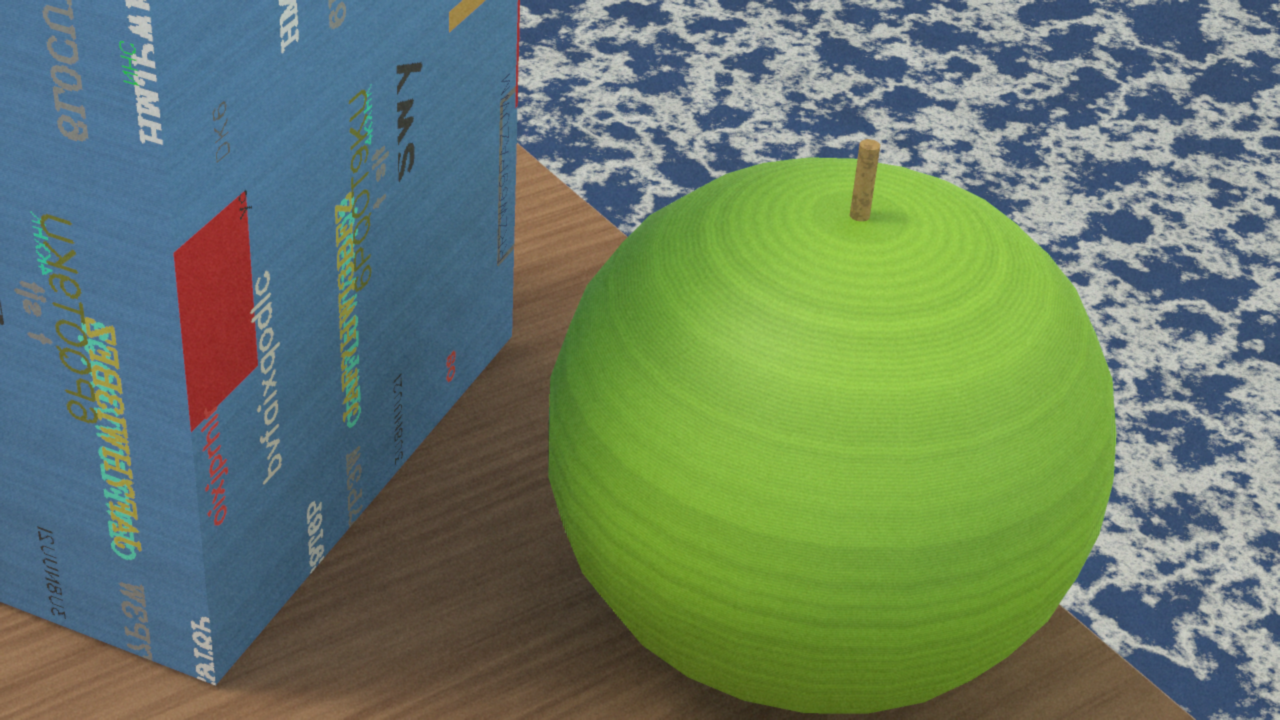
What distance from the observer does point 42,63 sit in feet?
0.736

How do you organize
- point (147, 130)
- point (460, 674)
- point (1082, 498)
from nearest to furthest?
point (147, 130) < point (1082, 498) < point (460, 674)

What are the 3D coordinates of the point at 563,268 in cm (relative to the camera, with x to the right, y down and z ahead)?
(-1.3, -1.6, 35.8)

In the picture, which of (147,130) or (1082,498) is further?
(1082,498)

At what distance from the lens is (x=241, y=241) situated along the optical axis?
9.69 inches

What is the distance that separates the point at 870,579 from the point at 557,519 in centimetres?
7.8

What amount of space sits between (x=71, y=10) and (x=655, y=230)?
0.256ft

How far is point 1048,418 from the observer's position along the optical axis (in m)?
0.243

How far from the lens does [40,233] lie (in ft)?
0.786

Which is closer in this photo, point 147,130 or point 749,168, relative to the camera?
point 147,130

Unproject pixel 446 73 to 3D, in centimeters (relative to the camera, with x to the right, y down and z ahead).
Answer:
(-2.7, -4.0, 28.6)

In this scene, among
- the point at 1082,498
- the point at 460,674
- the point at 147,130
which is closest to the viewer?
the point at 147,130

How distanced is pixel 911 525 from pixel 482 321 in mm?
109

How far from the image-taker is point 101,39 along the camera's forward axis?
8.61 inches

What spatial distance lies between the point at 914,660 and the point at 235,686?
92mm

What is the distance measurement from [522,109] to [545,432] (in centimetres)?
185.7

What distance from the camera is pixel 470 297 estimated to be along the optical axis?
319mm

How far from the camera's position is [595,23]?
2.315 m

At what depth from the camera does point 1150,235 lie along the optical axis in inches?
80.02

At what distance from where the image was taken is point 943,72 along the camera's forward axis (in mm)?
2271

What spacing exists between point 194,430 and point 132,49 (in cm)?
5.2

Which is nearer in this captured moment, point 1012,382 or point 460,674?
point 1012,382

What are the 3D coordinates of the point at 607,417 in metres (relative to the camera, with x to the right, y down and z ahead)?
(-0.004, 0.007, 0.249)
